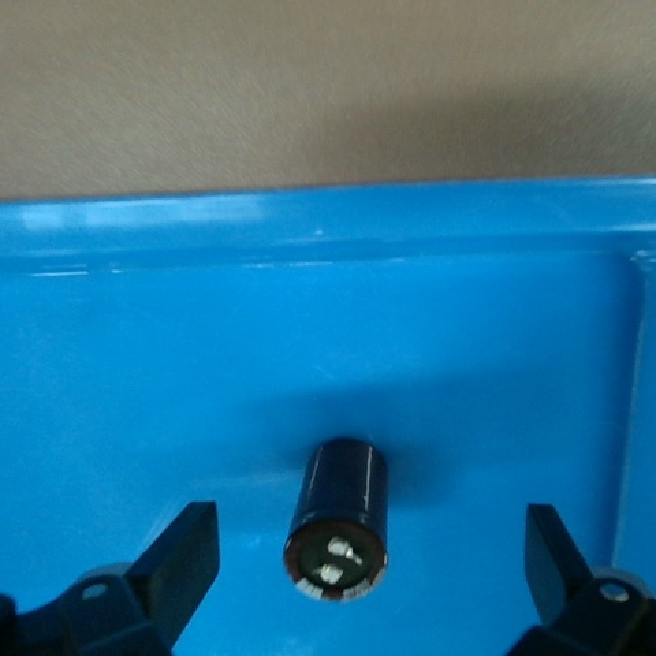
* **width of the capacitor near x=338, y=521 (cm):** 2.7
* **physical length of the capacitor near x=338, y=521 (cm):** 5.2
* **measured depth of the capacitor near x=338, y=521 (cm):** 14.8
